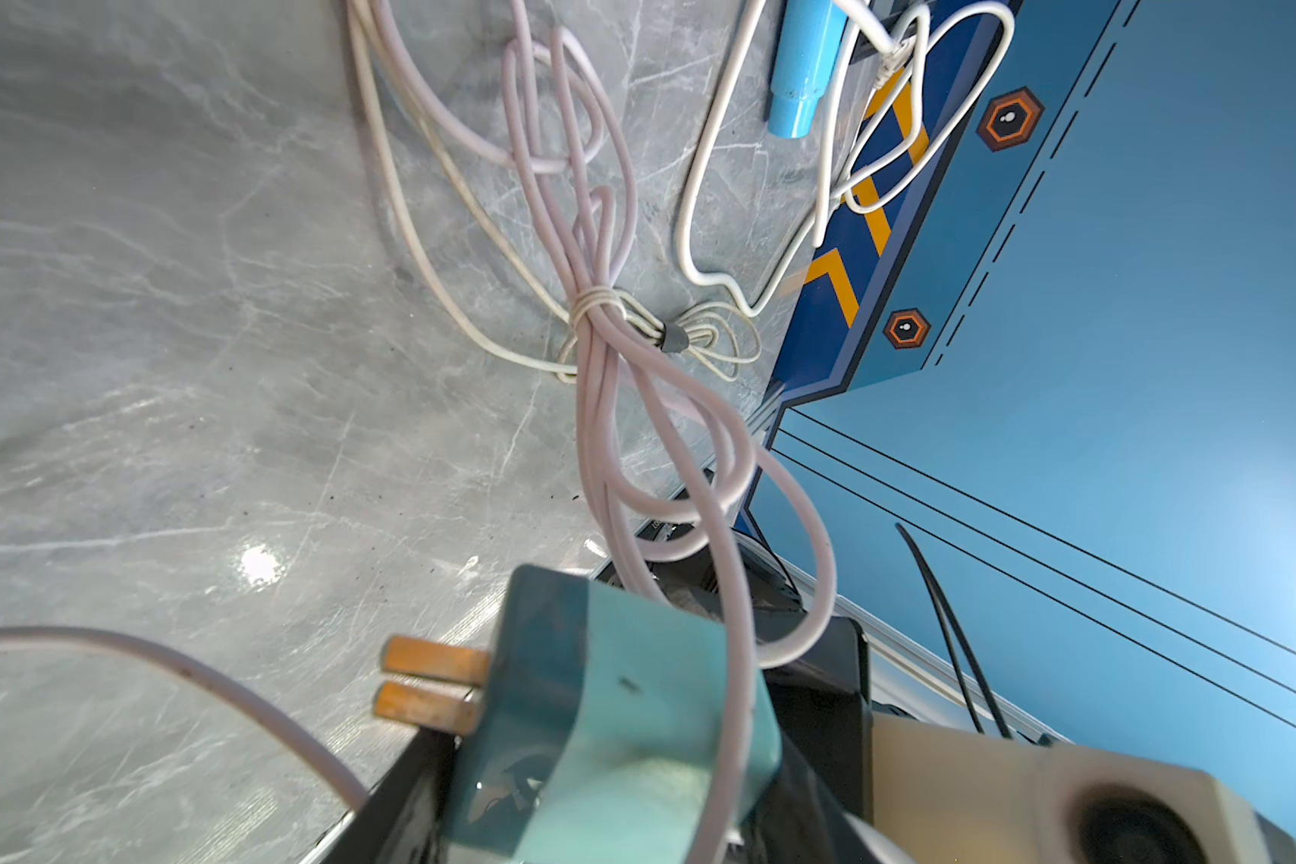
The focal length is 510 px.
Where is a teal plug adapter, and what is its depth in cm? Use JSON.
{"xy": [582, 630], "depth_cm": 8.0}
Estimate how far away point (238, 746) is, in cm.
20.4
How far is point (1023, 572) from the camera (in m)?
0.636
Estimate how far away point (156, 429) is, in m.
0.132
